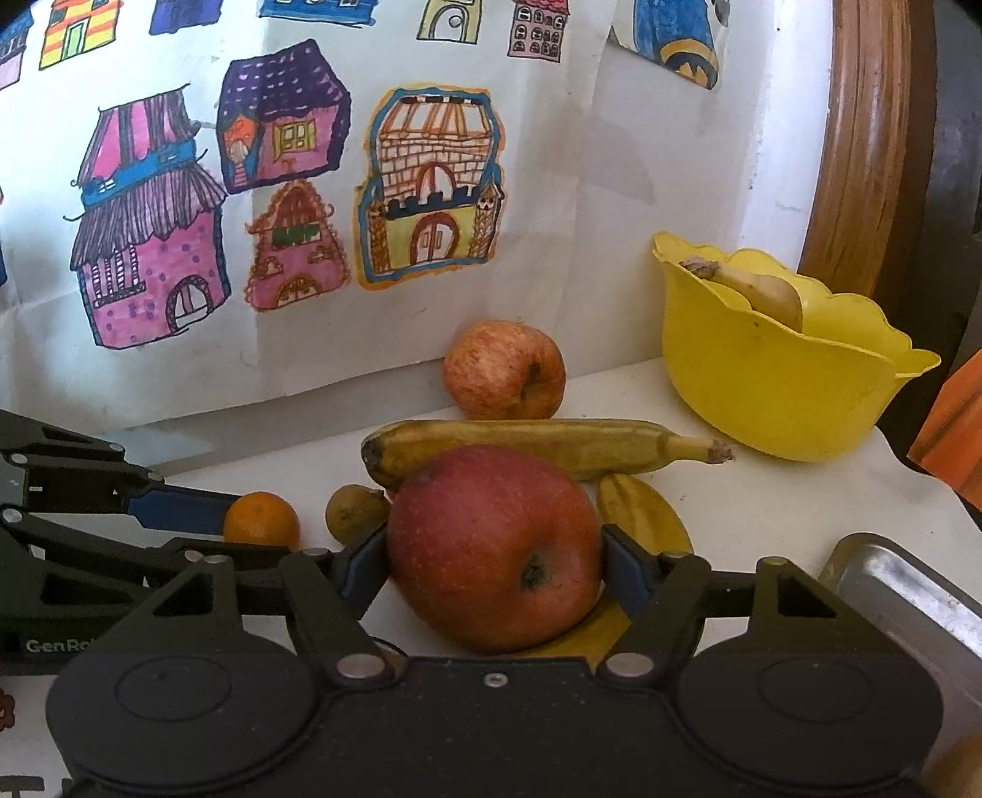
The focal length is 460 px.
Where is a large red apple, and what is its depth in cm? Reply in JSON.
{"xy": [492, 536], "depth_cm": 10.9}
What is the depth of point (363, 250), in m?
0.200
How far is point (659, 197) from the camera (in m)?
0.294
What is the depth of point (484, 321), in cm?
24.5
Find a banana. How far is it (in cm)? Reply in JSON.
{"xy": [584, 447], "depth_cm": 21.1}
